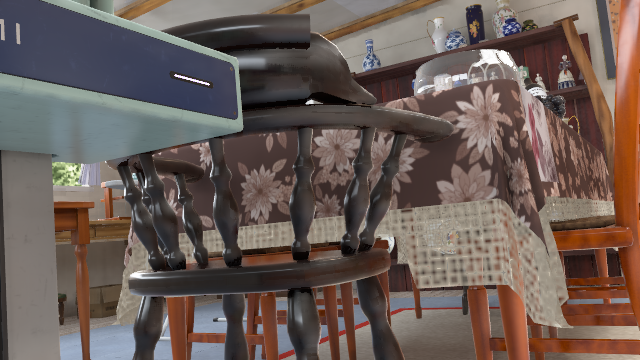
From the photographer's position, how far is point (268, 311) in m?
1.766

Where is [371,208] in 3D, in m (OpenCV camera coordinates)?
(0.096, 0.053, 1.073)

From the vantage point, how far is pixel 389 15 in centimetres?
487.8

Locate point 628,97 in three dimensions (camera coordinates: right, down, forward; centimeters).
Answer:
(67.4, -18.0, 125.5)

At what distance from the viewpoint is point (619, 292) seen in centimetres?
207.8

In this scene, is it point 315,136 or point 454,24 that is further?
point 454,24

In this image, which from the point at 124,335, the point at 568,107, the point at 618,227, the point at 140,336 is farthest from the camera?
the point at 568,107

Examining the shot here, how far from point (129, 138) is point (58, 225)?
1998mm

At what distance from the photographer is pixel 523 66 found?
4428 mm

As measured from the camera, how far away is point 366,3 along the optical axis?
4720 millimetres

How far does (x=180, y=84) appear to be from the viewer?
1.932 feet

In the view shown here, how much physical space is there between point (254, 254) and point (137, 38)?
4.390 ft

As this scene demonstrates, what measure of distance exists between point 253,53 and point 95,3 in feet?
1.132

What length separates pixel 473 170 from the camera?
1.142m

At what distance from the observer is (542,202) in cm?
109.5

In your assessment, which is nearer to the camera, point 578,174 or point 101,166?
point 578,174

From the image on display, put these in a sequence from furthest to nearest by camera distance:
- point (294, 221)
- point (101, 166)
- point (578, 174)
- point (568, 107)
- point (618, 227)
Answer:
point (101, 166)
point (568, 107)
point (578, 174)
point (618, 227)
point (294, 221)

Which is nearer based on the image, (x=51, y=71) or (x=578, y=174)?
(x=51, y=71)

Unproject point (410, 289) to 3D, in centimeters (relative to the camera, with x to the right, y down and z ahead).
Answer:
(71.7, 86.7, 455.2)

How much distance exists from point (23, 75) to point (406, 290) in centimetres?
433.6

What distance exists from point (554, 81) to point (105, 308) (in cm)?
396.0

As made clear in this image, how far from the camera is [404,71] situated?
4781mm

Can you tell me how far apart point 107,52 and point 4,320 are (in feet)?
1.110
